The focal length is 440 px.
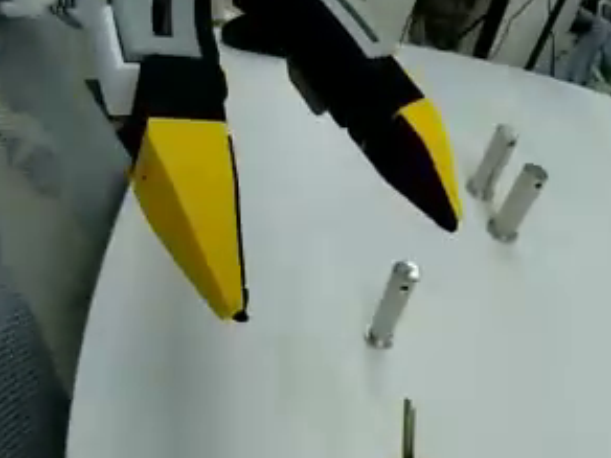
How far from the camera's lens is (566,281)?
0.295 m

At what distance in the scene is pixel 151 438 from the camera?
20.1cm

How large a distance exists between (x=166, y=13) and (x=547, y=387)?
276 millimetres

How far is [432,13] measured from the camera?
2166 mm

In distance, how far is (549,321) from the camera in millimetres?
268

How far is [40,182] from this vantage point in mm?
260

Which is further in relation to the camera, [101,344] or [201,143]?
[101,344]

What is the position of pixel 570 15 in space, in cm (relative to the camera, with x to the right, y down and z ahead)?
(123.2, -110.9, 172.7)

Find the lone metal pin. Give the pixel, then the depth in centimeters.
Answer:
(394,300), 21.4 centimeters

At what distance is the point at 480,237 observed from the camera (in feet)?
1.039

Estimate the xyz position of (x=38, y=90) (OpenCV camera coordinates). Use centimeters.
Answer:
(-18.8, -9.7, 25.6)

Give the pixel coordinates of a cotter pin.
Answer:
(406, 433)

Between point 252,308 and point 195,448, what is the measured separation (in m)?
0.090

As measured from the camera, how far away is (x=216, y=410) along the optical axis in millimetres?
215

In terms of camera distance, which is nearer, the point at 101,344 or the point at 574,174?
the point at 101,344

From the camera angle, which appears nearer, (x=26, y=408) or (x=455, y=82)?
(x=26, y=408)

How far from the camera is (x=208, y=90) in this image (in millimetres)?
111

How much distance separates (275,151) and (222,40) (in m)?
0.231

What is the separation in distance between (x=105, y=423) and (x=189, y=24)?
194 millimetres
